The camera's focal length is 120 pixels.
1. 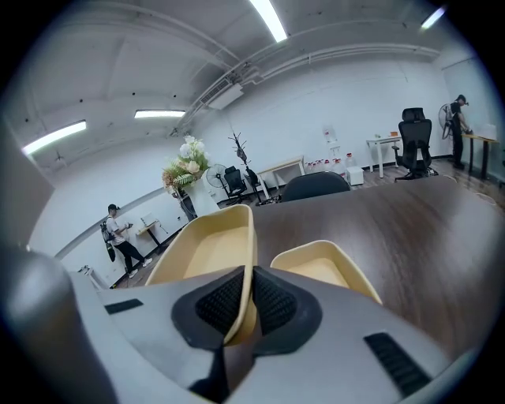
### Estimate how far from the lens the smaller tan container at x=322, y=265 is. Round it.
about 19 centimeters

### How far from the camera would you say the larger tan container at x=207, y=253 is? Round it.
about 15 centimeters

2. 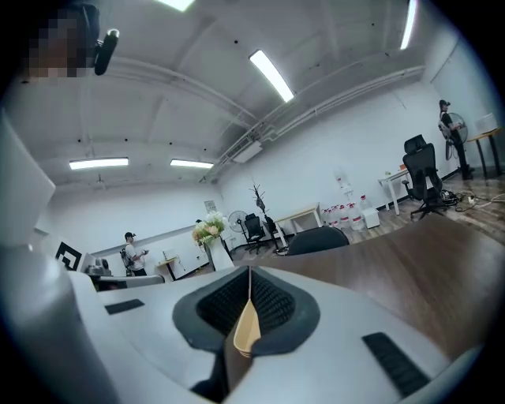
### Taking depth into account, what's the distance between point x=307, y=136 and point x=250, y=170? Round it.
about 197 centimeters

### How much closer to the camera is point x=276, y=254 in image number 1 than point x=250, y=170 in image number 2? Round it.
351 centimeters

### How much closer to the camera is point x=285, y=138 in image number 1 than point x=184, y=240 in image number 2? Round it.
56 centimeters

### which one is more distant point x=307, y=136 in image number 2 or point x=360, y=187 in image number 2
point x=307, y=136 in image number 2

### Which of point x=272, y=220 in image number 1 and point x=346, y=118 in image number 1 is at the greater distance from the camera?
point x=346, y=118 in image number 1

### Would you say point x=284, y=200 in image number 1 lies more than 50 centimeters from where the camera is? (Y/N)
Y

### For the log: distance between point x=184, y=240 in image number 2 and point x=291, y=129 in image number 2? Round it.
about 436 centimeters

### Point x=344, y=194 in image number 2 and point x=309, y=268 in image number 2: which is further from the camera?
point x=344, y=194 in image number 2

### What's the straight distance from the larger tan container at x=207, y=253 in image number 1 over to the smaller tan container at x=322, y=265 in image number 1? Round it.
about 20 centimeters

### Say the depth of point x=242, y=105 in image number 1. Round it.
about 259 centimeters

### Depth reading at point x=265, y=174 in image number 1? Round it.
about 320 centimeters

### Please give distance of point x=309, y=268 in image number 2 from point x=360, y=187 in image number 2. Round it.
about 283 centimeters

